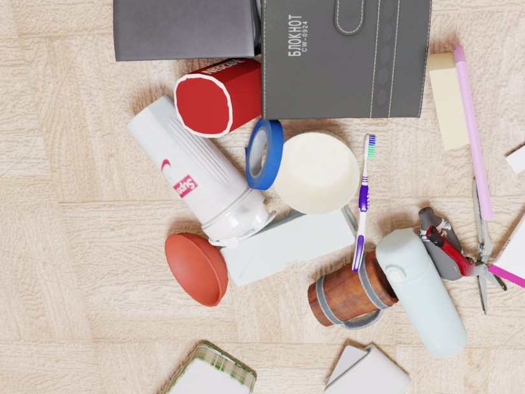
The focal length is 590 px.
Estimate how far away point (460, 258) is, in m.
0.795
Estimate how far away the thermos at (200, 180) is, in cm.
80.2
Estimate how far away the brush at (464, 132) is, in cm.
73.8
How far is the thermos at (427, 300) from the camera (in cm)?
81.5
